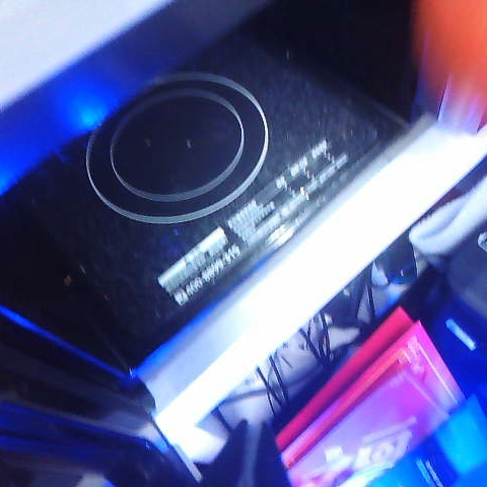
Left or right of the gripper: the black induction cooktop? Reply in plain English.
Compared with the jaws, the black induction cooktop is off to the left.

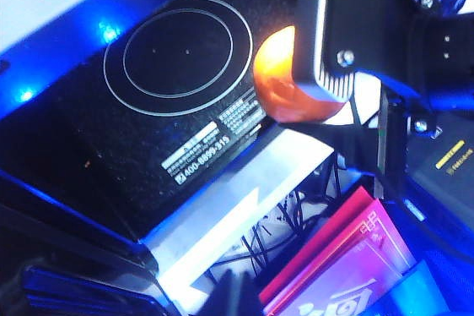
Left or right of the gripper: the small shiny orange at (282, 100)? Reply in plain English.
Compared with the jaws, the small shiny orange is off to the right.

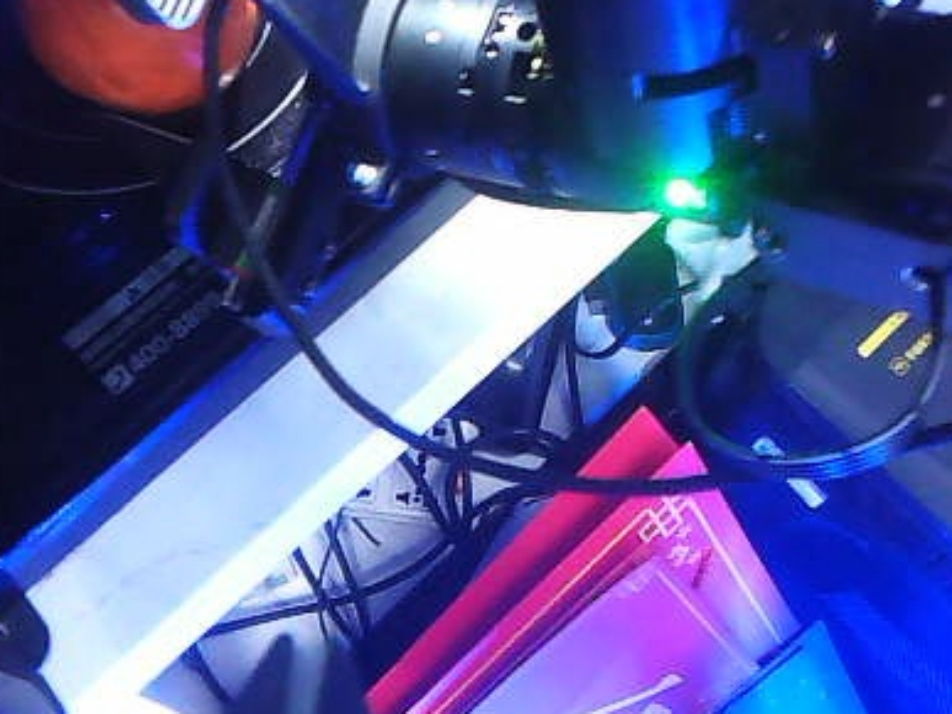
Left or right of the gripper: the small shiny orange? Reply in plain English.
Compared with the jaws, the small shiny orange is off to the left.

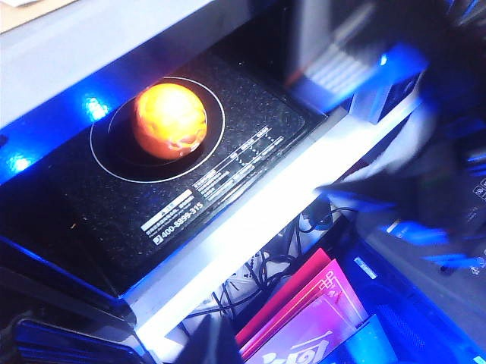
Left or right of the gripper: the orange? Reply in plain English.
Compared with the jaws, the orange is off to the left.

